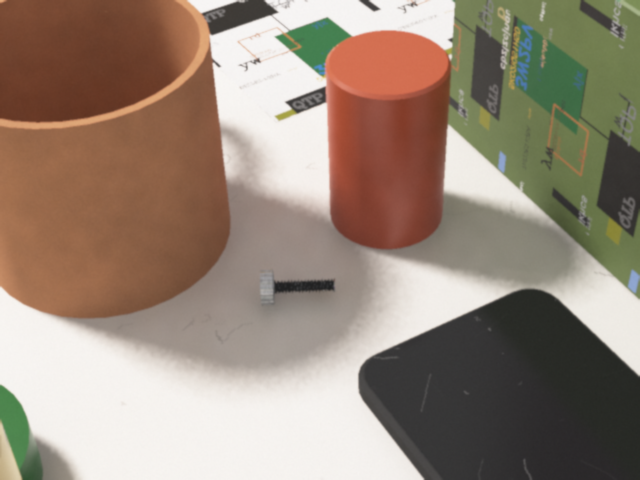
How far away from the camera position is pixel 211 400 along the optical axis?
336 millimetres

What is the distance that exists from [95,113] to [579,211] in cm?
18.4

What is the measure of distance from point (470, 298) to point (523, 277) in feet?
0.071

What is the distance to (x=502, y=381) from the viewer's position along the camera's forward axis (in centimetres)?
32.8

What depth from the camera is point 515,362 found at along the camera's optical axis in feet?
1.094

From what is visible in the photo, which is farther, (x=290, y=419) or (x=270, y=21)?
(x=270, y=21)

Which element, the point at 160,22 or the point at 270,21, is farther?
the point at 270,21

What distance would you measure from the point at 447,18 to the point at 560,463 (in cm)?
26.0

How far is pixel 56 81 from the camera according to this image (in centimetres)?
39.8

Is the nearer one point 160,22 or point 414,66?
point 414,66

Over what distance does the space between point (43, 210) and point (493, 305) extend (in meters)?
0.147

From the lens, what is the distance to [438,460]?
30.7cm

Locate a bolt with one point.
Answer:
(287,286)

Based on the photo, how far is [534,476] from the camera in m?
0.302

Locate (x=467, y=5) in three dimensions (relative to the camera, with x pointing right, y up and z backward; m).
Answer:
(0.054, 0.086, -0.396)

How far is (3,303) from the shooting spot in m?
0.371

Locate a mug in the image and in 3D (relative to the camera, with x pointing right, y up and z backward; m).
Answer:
[114,174], at (-0.063, 0.020, -0.327)

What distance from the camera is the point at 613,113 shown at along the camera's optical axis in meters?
0.341

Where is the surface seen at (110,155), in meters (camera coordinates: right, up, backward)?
(-0.063, 0.025, -0.322)
